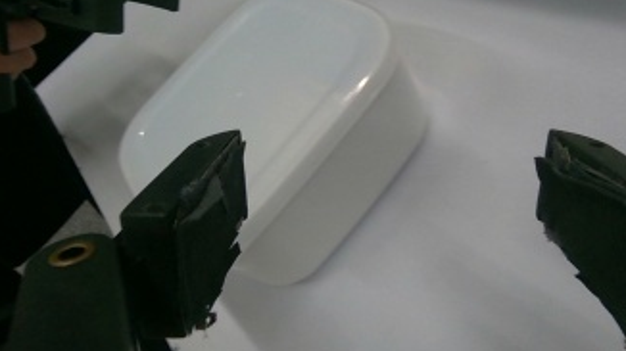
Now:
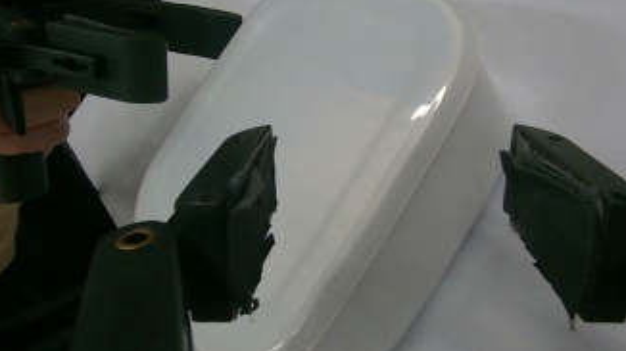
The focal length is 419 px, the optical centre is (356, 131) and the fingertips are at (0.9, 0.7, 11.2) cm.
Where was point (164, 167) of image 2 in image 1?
[144, 125]
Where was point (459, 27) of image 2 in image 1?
[388, 38]
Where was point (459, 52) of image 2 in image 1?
[383, 55]
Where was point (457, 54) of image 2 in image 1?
[382, 57]
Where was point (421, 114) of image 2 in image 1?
[346, 98]
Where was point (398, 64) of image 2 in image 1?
[339, 58]
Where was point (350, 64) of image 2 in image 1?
[307, 53]
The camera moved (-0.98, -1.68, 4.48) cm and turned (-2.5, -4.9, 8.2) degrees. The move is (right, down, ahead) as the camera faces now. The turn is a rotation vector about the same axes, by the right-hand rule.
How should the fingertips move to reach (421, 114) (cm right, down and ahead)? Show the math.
In image 1: (346, 98)
Lens distortion: small
Corrected for the turn = (346, 98) rotated by (2.5, 4.9, -8.2) degrees = (376, 79)
Shift in x = 376 − 421 = -45 px
Pixels from centre = 376 − 356 = 20 px
Depth = (focal length × move right − pixels from centre × move ahead) / shift = (419 × (-0.98) − 20 × 4.48) / (-45) = (-410.62 − 89.6) / (-45) = -500.22 / (-45) = 11.1 cm
Right of the camera = (x − centre x) × depth / focal length = (421 − 356) × 11.1 / 419 = 1.7 cm
Down from the camera = (y − centre y) × depth / focal length = (114 − 131) × 11.1 / 419 = -0.5 cm
Offset = (right, down, depth) − fingertips = (1.7, -0.5, 11.1) − (0.9, 0.7, 11.2) = (0.8, -1.2, -0.1) cm
Would the fingertips close on that exact spot? maybe
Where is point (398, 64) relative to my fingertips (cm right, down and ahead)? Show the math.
In image 1: (339, 58)
Lens distortion: small
Corrected for the turn = (339, 58) rotated by (2.5, 4.9, -8.2) degrees = (363, 40)
Shift in x = 363 − 398 = -35 px
Pixels from centre = 363 − 356 = 7 px
Depth = (focal length × move right − pixels from centre × move ahead) / shift = (419 × (-0.98) − 7 × 4.48) / (-35) = (-410.62 − 31.36) / (-35) = -441.98 / (-35) = 12.6 cm
Right of the camera = (x − centre x) × depth / focal length = (398 − 356) × 12.6 / 419 = 1.3 cm
Down from the camera = (y − centre y) × depth / focal length = (64 − 131) × 12.6 / 419 = -2.0 cm
Offset = (right, down, depth) − fingertips = (1.3, -2.0, 12.6) − (0.9, 0.7, 11.2) = (0.4, -2.7, 1.4) cm
Would the fingertips close on that exact spot? no
